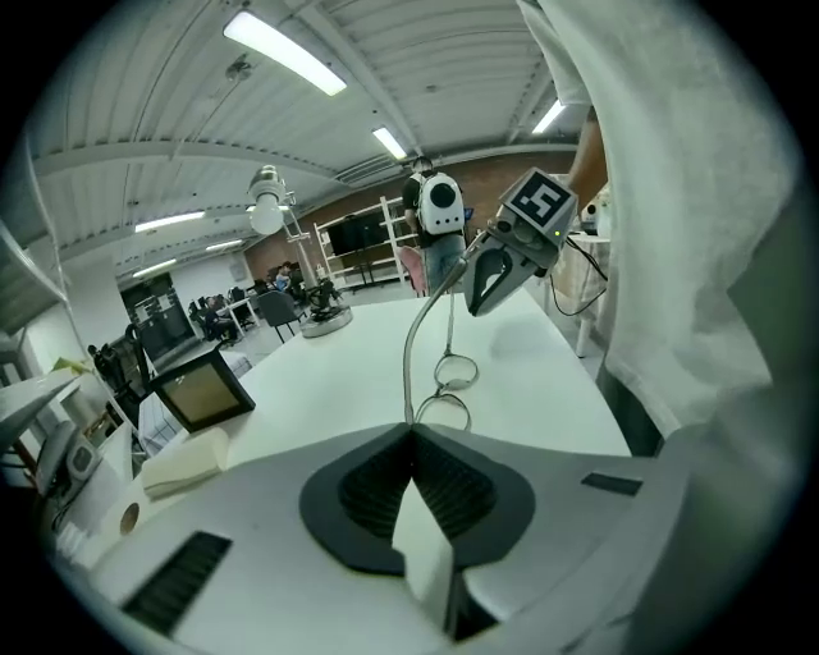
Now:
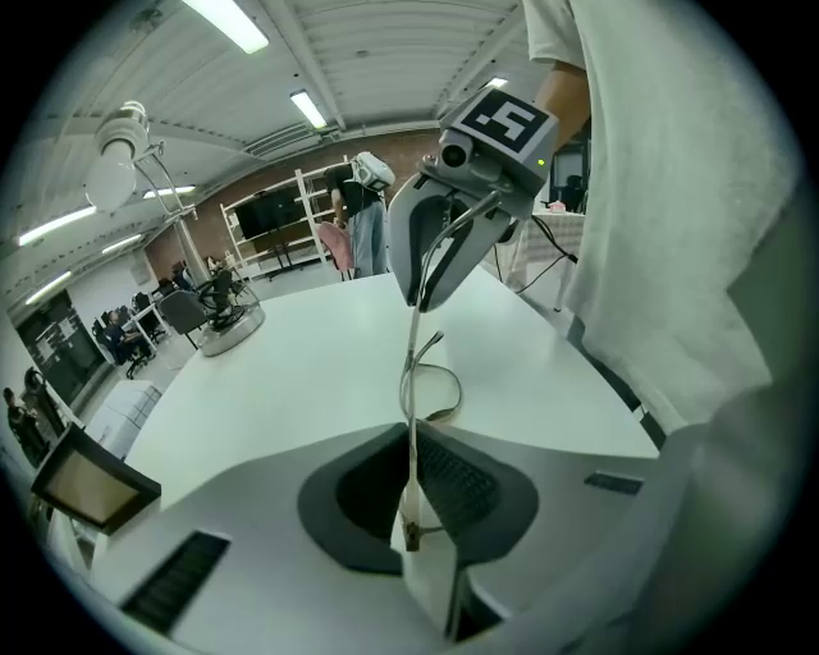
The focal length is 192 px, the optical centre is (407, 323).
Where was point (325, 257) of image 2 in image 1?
[404, 277]
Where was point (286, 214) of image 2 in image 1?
[371, 236]
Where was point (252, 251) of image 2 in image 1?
[340, 266]
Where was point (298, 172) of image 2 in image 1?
[383, 198]
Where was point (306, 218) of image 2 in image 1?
[389, 240]
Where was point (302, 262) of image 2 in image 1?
[383, 280]
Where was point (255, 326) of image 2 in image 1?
[344, 323]
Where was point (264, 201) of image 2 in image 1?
[353, 223]
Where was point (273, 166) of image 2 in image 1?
[361, 193]
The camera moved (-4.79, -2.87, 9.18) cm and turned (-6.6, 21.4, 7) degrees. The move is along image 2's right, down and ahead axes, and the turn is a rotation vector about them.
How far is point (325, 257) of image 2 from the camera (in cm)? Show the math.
Match in image 1: (404, 277)
Lens distortion: small
Without the rotation = (404, 277) rotated by (6.6, -21.4, -7) degrees = (319, 253)
Parallax in x = 319 - 325 = -6 px, too small to triangulate
Depth ~ 371.5 cm
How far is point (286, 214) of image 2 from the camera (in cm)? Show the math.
Match in image 1: (371, 236)
Lens distortion: too large to triangulate
Depth ~ 318.8 cm
